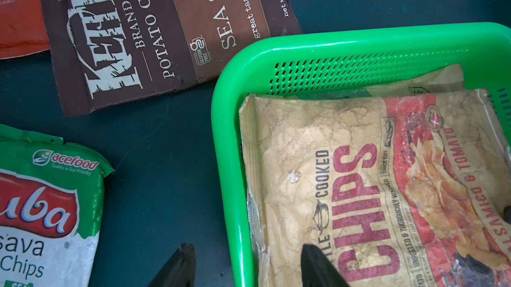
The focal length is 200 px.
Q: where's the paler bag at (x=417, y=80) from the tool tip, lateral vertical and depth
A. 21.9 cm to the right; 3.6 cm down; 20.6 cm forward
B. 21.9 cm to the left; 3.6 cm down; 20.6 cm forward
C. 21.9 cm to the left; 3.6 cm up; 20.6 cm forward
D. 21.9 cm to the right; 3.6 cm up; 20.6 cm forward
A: D
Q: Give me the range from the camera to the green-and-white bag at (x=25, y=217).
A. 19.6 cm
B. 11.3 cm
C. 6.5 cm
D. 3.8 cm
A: A
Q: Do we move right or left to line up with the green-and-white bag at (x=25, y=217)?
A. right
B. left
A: B
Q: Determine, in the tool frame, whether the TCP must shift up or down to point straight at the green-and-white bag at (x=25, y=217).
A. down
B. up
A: A
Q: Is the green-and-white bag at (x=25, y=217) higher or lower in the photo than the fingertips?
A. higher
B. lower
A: A
